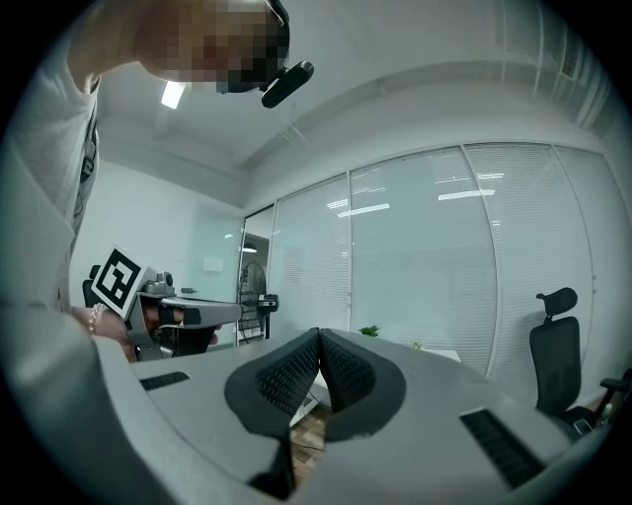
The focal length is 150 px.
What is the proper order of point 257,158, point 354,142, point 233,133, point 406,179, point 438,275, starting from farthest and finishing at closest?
1. point 257,158
2. point 233,133
3. point 354,142
4. point 406,179
5. point 438,275

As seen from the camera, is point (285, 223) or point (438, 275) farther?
point (285, 223)

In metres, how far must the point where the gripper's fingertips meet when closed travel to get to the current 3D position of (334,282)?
1.30

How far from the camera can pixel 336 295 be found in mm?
1347

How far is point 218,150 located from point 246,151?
0.55 meters

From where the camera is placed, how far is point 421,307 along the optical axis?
937mm

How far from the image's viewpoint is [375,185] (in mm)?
1277

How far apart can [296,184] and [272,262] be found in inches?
43.92

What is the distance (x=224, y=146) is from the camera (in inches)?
87.70

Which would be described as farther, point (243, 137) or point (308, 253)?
point (243, 137)

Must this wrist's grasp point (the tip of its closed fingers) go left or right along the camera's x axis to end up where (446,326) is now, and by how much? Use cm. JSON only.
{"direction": "right", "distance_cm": 92.5}

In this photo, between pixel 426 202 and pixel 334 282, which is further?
pixel 334 282

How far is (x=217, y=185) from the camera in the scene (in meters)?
2.23

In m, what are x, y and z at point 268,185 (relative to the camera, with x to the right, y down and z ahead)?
(-0.839, -1.183, 2.326)

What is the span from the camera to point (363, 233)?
128.8 cm

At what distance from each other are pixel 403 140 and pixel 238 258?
9.656 ft

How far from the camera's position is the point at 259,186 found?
8.195 feet

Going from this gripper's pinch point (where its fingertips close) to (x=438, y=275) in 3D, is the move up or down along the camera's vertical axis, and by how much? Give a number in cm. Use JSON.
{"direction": "down", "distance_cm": 9.2}

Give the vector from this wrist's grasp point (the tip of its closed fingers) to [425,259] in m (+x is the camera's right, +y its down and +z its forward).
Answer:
(0.807, -0.021, 0.865)

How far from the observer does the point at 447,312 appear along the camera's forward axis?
0.82 metres

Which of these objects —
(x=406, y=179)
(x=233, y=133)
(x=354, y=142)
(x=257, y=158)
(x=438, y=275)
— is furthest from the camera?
(x=257, y=158)

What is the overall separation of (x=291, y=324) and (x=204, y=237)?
192.1 centimetres

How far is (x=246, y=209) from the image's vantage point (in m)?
2.63

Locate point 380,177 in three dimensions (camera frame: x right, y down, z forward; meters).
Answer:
(0.597, -0.746, 1.258)

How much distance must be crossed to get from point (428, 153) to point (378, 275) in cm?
121.0

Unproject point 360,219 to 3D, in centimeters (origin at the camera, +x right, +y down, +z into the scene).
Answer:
(39.9, -33.3, 132.5)

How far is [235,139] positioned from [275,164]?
37.95 inches
